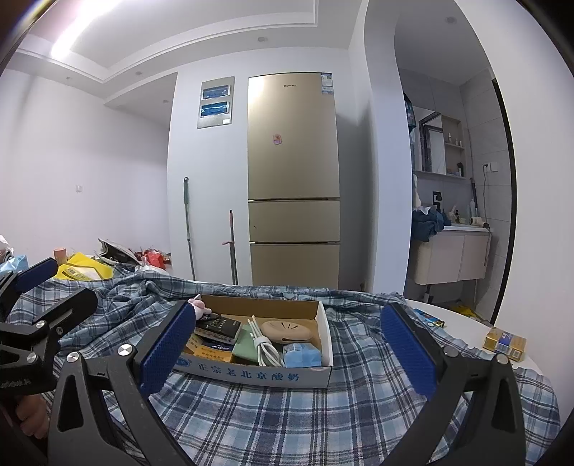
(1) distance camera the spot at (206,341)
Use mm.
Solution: 286 mm
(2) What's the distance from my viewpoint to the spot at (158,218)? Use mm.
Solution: 3064 mm
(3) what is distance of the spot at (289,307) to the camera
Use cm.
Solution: 40 cm
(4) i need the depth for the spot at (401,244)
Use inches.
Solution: 50 in
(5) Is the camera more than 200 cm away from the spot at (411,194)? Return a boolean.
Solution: false
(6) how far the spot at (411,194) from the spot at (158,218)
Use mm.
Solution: 3361 mm
